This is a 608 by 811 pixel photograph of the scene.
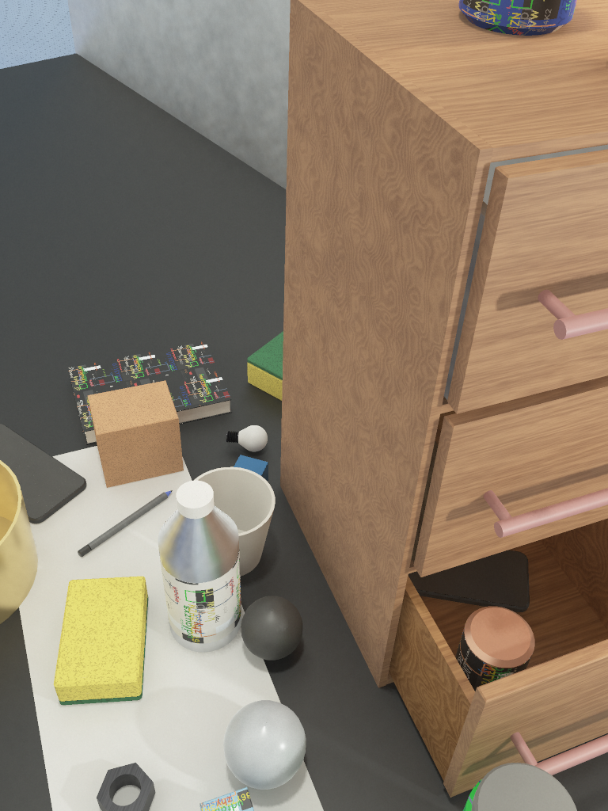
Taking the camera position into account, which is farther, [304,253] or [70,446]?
[70,446]

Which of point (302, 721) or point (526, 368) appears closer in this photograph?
point (526, 368)

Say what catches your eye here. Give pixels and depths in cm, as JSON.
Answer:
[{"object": "ball", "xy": [264, 744], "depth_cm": 62.2}]

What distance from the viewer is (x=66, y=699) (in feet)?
2.30

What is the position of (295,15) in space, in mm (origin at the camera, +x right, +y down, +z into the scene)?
(-6, -272, 563)

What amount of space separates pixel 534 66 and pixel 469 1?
7.9 centimetres

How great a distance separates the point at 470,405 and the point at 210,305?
2.363ft

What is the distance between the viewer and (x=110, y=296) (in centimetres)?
116.6

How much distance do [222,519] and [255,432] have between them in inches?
10.10

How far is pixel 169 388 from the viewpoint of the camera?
988 mm

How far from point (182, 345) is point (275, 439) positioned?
0.19m

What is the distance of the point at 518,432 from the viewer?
1.740 ft

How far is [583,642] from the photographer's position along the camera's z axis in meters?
0.76

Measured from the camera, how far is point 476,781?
64.9 cm

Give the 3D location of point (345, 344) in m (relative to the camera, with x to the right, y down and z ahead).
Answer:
(0.032, -0.046, 0.615)

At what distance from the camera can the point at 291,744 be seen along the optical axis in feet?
2.07

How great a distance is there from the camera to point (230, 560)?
68.1cm

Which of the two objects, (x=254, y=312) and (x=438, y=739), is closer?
(x=438, y=739)
